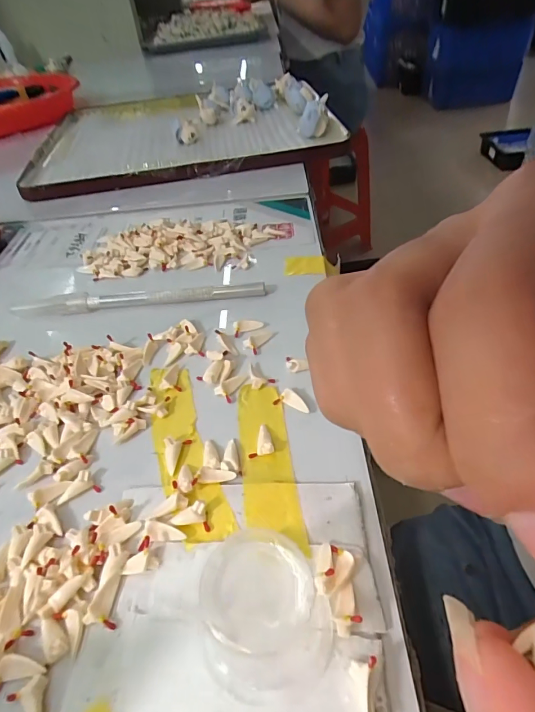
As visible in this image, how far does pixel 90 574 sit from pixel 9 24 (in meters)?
1.16

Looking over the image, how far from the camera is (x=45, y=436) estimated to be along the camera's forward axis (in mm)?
183

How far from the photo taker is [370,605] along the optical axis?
12.7 cm

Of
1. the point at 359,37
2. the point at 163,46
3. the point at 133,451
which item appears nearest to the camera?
the point at 133,451

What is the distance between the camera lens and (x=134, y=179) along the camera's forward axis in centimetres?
35.9

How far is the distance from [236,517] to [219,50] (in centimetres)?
96.2

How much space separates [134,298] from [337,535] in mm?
174

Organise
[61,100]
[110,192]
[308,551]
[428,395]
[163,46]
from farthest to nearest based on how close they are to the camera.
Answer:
1. [163,46]
2. [61,100]
3. [110,192]
4. [308,551]
5. [428,395]

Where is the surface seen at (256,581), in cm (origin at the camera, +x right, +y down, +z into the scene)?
(-0.3, 5.5, 10.1)

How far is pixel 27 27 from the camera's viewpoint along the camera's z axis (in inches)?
34.10

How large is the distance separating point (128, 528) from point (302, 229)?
223mm

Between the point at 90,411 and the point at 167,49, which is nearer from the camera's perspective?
the point at 90,411

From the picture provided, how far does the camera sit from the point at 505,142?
2.12 m

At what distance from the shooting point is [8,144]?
49.8 centimetres

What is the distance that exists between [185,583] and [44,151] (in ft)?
1.48

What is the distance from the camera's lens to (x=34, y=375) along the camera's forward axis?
21.1 cm

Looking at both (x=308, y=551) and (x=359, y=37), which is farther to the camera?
(x=359, y=37)

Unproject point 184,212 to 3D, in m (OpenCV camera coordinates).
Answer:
(-0.066, -0.115, 0.332)

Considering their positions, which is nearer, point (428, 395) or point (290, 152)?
point (428, 395)

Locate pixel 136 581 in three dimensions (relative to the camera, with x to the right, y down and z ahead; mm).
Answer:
(-44, 75, 138)

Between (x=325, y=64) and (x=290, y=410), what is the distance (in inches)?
51.76

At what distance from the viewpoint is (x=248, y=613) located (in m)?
0.10

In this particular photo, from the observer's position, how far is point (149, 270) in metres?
0.27
